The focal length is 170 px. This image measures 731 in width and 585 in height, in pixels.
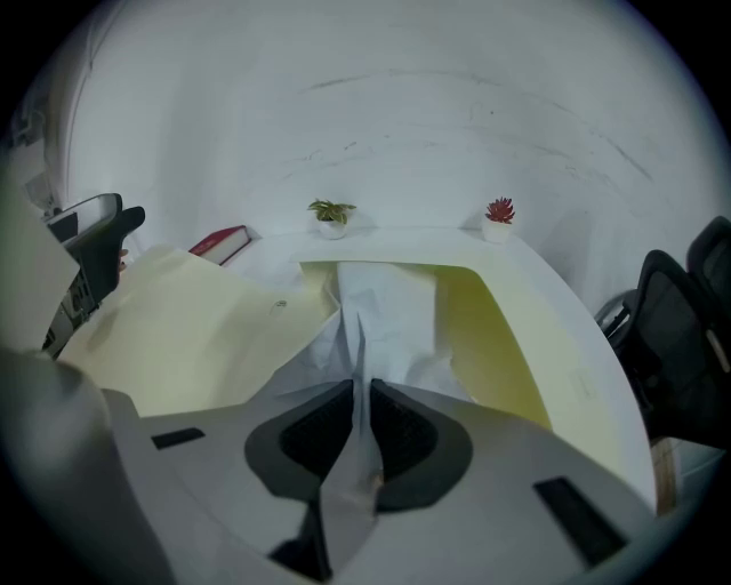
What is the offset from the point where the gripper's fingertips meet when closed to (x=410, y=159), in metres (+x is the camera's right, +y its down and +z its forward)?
(0.091, -0.304, 0.162)

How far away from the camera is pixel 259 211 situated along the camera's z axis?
372 millimetres

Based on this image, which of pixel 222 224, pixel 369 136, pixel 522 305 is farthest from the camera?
pixel 222 224

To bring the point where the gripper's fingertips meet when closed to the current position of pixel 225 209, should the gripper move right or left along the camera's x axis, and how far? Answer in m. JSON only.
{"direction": "left", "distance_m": 0.378}

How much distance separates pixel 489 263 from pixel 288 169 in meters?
0.429

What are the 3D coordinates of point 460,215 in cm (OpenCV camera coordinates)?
(20.2, -16.6, 32.0)

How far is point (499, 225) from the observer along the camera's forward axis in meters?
0.257

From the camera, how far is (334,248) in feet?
1.054

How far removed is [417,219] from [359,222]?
0.127 meters

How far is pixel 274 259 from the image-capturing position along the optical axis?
31.6 centimetres

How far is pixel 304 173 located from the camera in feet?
1.006

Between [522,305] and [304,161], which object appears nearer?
[522,305]

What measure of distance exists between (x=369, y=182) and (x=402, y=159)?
0.254 ft

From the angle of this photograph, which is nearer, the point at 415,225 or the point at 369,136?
the point at 369,136

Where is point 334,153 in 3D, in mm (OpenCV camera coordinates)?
(-61, -272, 278)

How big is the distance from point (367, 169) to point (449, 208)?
18.4 cm

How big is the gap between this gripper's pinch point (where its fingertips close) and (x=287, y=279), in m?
0.210

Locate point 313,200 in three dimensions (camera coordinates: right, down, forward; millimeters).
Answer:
(-114, -205, 344)

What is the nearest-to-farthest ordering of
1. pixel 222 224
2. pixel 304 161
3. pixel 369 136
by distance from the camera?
pixel 369 136 < pixel 304 161 < pixel 222 224

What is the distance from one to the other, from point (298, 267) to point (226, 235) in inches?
10.39

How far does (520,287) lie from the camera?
0.657ft

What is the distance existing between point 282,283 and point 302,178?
23.7cm

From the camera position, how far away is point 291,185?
12.82 inches

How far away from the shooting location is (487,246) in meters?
0.282

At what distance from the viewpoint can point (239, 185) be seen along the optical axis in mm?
327
